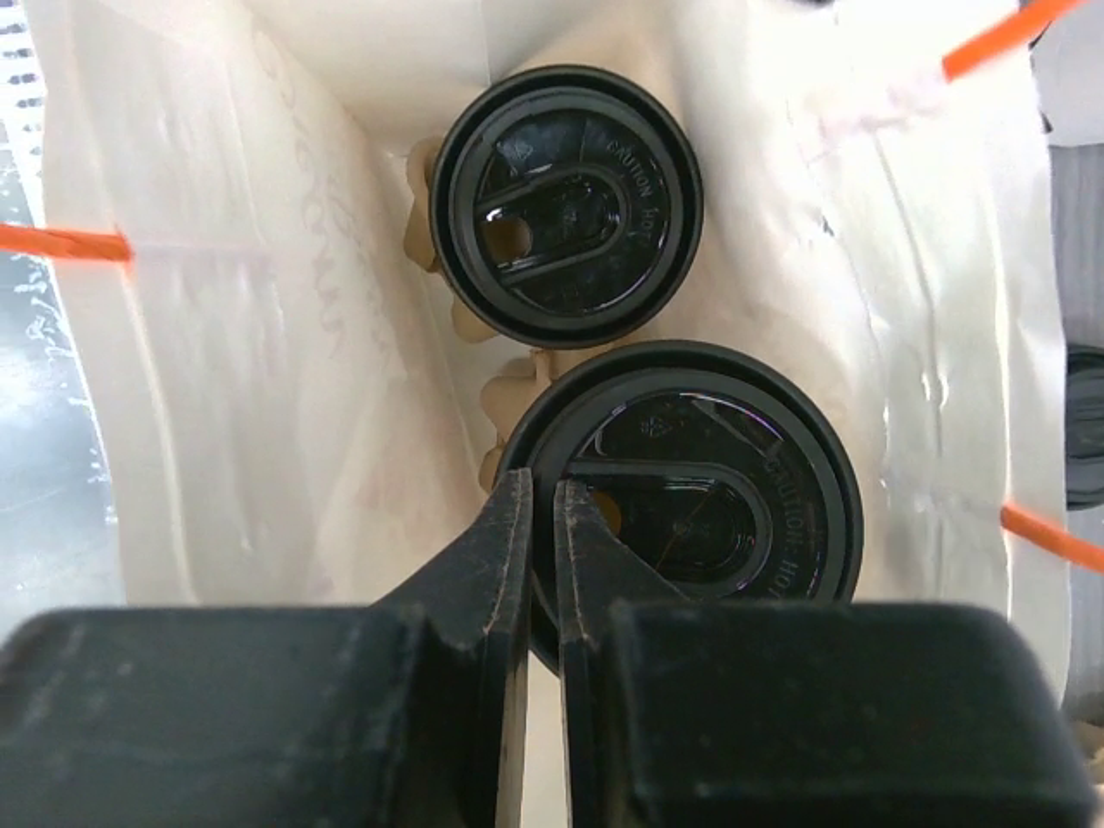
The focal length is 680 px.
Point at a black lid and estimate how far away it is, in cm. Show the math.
Position in the image: (564, 199)
Opposite edges: (566, 66), (566, 347)
Size in pixels = 347 - 66 = 281 px
Actual size ≈ 8.3 cm
Distance from the camera = focal length * actual size / size in pixels = 680 * 8.3 / 281 = 20.1 cm
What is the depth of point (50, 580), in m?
0.377
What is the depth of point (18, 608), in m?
0.380
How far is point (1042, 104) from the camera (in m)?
0.318
